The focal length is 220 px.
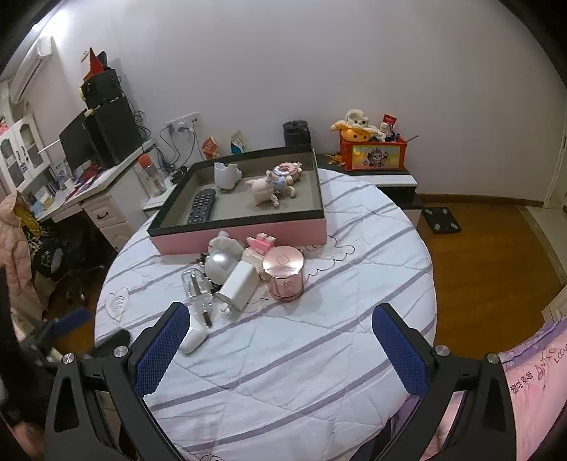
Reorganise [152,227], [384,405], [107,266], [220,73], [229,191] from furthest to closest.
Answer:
[107,266] > [220,73] > [229,191] > [152,227] > [384,405]

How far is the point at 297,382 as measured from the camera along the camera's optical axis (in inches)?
7.22

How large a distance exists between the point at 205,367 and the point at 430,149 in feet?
5.044

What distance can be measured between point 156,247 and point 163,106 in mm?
1168

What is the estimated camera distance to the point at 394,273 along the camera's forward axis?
0.811 ft

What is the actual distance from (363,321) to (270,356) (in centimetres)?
10.6

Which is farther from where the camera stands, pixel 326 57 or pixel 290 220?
pixel 326 57

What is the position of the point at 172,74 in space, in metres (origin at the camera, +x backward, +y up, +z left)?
(-0.848, 0.951, 0.603)

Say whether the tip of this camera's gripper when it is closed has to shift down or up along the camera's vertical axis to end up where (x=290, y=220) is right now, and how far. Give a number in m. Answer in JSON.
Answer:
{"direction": "up", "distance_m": 0.065}

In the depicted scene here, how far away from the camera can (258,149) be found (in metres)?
1.201

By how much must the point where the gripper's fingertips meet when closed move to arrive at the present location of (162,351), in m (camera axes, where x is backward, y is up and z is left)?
(0.053, -0.010, 0.051)

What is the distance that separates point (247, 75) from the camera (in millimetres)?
886

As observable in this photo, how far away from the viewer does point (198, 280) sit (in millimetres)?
271

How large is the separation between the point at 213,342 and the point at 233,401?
7.6cm

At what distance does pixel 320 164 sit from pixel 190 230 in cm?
95.9

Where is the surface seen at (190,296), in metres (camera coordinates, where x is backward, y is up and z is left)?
(-0.262, -0.070, 0.115)

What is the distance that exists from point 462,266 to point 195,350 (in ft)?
4.484

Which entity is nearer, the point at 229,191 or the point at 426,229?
the point at 229,191

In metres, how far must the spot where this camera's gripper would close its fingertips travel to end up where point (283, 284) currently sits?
0.100

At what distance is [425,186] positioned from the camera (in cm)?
126.0

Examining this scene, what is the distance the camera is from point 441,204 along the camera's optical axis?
1.299 meters

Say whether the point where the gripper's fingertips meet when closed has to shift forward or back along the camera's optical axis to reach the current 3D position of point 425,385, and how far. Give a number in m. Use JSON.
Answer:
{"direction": "back", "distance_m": 0.077}

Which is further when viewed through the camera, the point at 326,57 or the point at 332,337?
the point at 326,57

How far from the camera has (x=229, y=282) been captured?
246 millimetres

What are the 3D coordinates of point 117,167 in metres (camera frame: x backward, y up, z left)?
(-0.869, 0.396, 0.854)

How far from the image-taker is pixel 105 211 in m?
0.884

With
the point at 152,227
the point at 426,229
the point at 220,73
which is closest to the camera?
the point at 152,227
